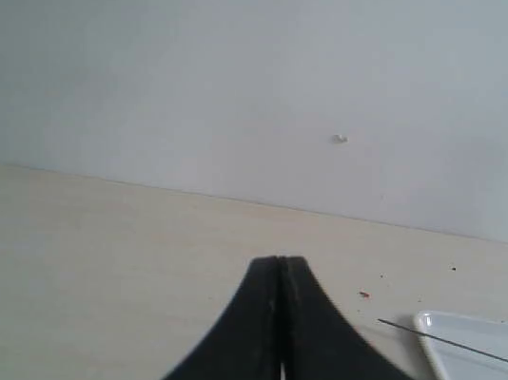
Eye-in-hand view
Input: How far are the fingers' ends from the metal skewer at pixel (421, 334)? Tell me briefly.
Output: 41.9 cm away.
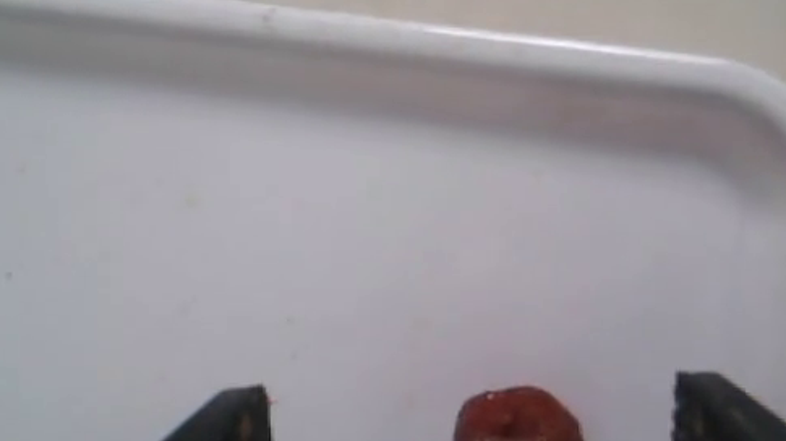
Input: How far are the fingers' ends from the white tray at pixel (383, 221)? Tell me briefly.
Output: 5.9 cm away.
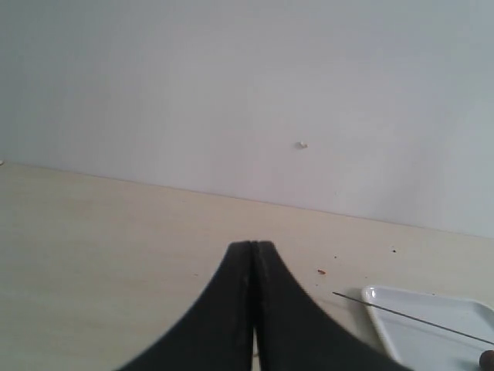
Input: How far are the fingers' ends from the white tray at pixel (419, 345)? Tell me briefly.
Output: 40.8 cm away.
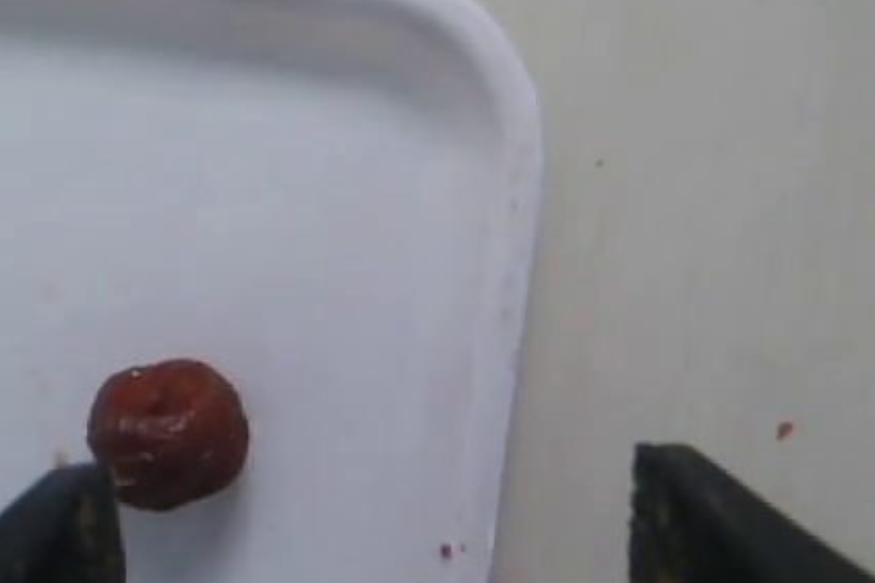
Input: How far are the fingers' ends from the white tray at pixel (23, 154)? Tell me briefly.
Output: 9.2 cm away.
